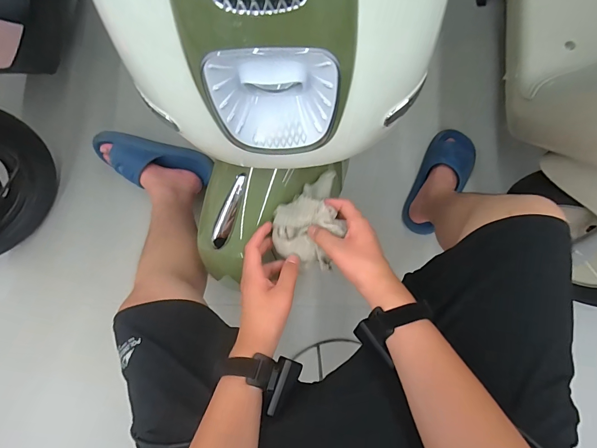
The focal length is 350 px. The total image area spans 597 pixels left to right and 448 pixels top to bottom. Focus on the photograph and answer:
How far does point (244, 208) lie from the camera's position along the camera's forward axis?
0.611 metres

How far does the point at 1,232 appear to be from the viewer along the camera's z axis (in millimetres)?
932

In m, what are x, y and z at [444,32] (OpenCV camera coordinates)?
(0.529, -0.691, 1.241)

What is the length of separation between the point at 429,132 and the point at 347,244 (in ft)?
2.303

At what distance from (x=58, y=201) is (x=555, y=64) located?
1.286m

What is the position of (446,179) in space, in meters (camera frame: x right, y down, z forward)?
(0.379, -0.114, 0.878)

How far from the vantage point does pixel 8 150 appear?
87.7 cm

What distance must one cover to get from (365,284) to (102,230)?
92.3 cm

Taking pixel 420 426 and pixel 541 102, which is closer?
pixel 420 426

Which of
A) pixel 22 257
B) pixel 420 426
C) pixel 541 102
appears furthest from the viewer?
pixel 22 257

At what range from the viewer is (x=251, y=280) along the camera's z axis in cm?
46.5

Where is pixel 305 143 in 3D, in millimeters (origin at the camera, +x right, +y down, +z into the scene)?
(9, -93, 407)

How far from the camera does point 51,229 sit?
3.379ft

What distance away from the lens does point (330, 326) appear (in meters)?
0.913

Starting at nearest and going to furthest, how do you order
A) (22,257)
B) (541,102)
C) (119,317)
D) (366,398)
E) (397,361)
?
(397,361), (366,398), (119,317), (541,102), (22,257)

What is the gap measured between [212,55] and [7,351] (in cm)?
119.2

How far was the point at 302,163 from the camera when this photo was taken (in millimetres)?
496

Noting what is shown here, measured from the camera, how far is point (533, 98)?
66.5 centimetres

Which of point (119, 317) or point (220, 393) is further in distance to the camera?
point (119, 317)

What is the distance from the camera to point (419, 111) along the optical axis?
99.6 centimetres

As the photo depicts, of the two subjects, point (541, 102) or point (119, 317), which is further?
point (541, 102)

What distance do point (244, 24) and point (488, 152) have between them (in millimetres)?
971

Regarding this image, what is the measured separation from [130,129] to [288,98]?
0.872 m
